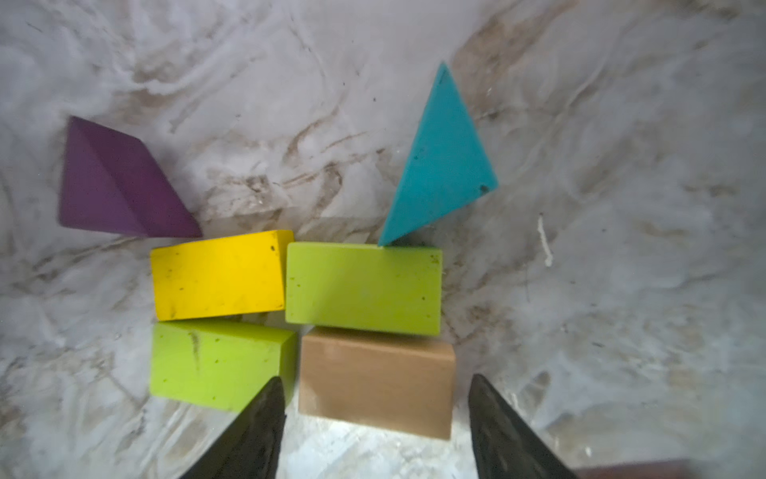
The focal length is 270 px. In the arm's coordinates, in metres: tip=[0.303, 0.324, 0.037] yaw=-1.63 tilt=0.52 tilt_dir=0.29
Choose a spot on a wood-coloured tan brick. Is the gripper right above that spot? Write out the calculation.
Wood-coloured tan brick: at (374, 360)
Going straight down, the gripper lands at: (379, 390)
Gap right in the image ≈ -0.003 m
Gap up in the image ≈ 0.010 m
Image right, in the arm's axes = (cos(yaw), sin(yaw)) = (cos(-1.63), sin(-1.63)) = (-0.059, -0.998)
Image up, in the arm's axes = (-sin(yaw), cos(yaw)) = (0.998, -0.059)
Move = gap right × image right + gap up × image up = -0.003 × (-0.059, -0.998) + 0.010 × (0.998, -0.059) = (0.010, 0.002) m
Goal = tip + move = (0.303, 0.324) + (0.010, 0.002) = (0.313, 0.326) m
Distance to move = √(0.010² + 0.002²) = 0.010 m
Lined up (within 0.02 m)? 0.010 < 0.02, so yes
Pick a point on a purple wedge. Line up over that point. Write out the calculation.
Purple wedge: at (112, 182)
Going straight down, the gripper lands at: (379, 390)
Gap right in the image ≈ -0.101 m
Gap up in the image ≈ 0.069 m
Image right, in the arm's axes = (cos(yaw), sin(yaw)) = (cos(-1.63), sin(-1.63)) = (-0.059, -0.998)
Image up, in the arm's axes = (-sin(yaw), cos(yaw)) = (0.998, -0.059)
Move = gap right × image right + gap up × image up = -0.101 × (-0.059, -0.998) + 0.069 × (0.998, -0.059) = (0.075, 0.097) m
Goal = tip + move = (0.303, 0.324) + (0.075, 0.097) = (0.378, 0.421) m
Distance to move = √(0.075² + 0.097²) = 0.123 m
Lined up before moving (within 0.02 m)? 0.123 ≥ 0.02, so no
